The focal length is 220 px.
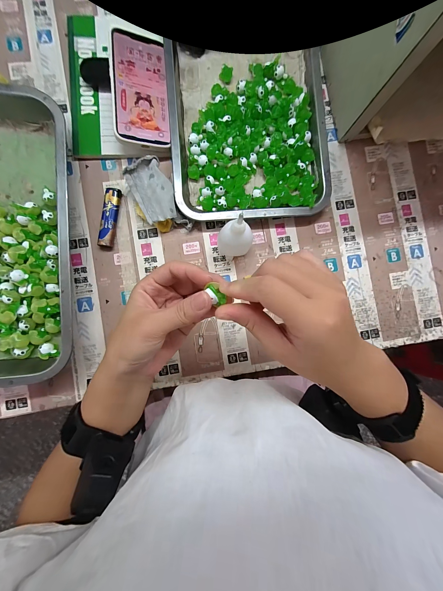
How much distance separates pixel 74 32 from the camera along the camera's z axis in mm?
313

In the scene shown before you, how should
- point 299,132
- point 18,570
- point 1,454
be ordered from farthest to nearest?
point 1,454
point 299,132
point 18,570

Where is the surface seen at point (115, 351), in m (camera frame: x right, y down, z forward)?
(-0.088, 0.047, 0.182)

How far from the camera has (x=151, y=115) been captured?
0.964ft

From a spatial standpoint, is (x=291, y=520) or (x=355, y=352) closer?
(x=291, y=520)

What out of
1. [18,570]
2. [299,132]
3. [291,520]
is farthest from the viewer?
[299,132]

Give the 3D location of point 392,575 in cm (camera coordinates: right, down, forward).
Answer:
(7.8, 12.7, 10.0)

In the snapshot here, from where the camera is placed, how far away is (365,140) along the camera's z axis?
32.6 cm

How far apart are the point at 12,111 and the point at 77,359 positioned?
33.7 centimetres

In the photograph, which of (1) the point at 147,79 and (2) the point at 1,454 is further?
(2) the point at 1,454

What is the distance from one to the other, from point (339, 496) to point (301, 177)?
13.45 inches

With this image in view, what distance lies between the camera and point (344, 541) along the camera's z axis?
0.109m

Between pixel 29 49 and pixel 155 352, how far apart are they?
0.476 meters

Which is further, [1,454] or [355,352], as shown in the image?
[1,454]

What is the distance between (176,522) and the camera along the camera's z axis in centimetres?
11.6

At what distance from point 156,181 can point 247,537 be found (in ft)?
1.081

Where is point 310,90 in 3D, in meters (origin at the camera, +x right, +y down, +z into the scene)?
(0.128, -0.293, 0.313)

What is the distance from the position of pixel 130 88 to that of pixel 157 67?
56 mm

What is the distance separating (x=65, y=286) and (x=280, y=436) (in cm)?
27.3

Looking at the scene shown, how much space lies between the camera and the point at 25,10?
0.319 metres

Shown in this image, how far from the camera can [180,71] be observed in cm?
31.9

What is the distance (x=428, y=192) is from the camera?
1.085ft

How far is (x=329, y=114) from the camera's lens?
1.084 ft
